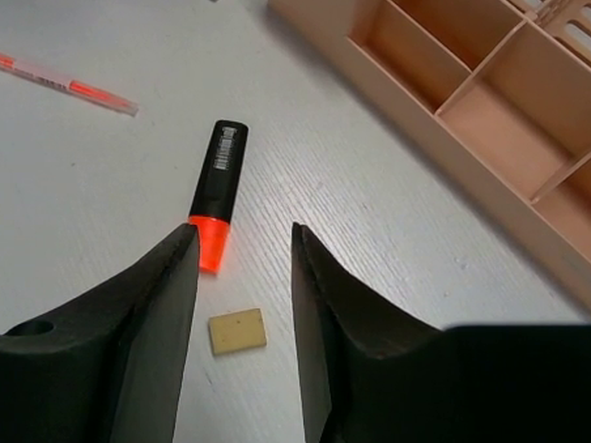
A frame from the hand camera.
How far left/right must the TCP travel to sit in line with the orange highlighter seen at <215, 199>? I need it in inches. 1.1 in left
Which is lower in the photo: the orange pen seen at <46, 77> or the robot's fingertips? The robot's fingertips
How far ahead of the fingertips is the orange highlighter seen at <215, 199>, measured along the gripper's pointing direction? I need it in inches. 4.7 in
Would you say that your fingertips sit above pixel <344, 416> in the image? Yes
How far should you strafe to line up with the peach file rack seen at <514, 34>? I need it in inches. 6.0 in right
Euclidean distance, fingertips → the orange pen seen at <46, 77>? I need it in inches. 11.4 in
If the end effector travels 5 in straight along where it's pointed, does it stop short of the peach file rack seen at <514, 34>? Yes
